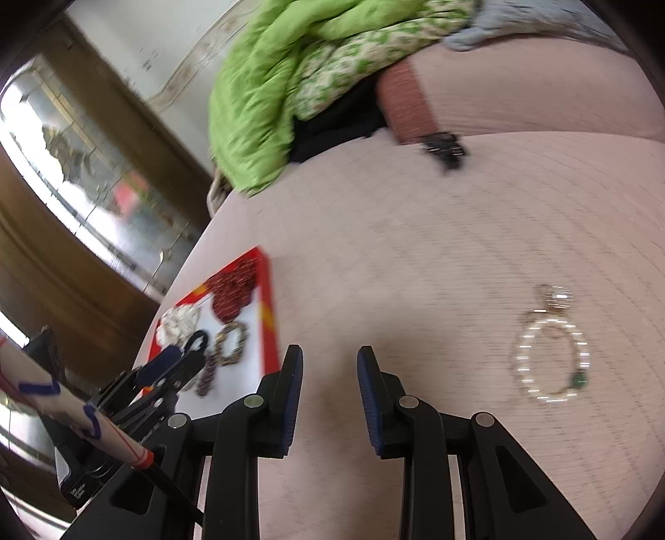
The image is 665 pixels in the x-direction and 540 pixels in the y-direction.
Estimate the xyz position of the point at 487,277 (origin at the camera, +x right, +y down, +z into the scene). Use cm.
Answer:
(14.2, -0.8, 19.6)

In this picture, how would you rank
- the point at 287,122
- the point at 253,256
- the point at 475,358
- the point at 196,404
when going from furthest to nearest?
the point at 287,122
the point at 253,256
the point at 196,404
the point at 475,358

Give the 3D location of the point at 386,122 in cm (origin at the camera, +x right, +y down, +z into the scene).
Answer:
(12.8, -36.1, 46.6)

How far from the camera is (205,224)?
3.323 ft

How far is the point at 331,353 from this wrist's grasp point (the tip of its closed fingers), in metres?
0.108

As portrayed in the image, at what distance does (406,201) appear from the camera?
311mm

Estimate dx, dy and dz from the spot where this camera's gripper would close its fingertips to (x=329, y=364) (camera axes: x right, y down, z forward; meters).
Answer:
(0.000, 0.035, 0.100)

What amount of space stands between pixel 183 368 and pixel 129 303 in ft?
2.743

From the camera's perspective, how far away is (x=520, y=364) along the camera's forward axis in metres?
0.143

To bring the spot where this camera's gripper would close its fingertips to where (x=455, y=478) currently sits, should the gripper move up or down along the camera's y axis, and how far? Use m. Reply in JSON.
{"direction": "down", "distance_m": 0.069}

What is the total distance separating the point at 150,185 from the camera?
0.787 metres

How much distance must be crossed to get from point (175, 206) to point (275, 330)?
36.19 inches

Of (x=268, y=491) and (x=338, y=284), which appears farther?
(x=338, y=284)

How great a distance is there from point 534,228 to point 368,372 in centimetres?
23.7

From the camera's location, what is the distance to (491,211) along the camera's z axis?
0.231 m

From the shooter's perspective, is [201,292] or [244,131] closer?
[201,292]

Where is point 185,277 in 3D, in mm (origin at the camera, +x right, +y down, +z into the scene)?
(-343, -23, 544)

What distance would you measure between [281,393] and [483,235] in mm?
240

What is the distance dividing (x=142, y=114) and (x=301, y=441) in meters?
1.249

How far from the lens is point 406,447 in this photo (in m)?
0.059

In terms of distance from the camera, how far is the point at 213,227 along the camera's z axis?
620mm

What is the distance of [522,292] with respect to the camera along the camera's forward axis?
0.171 m

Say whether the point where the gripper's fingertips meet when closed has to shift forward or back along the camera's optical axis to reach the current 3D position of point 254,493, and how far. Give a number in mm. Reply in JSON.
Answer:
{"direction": "back", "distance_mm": 84}

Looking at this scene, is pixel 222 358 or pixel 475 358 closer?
pixel 475 358

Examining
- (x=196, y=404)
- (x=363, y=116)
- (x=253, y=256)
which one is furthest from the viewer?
(x=363, y=116)

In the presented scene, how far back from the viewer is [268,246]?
16.17 inches

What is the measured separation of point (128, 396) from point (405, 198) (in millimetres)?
391
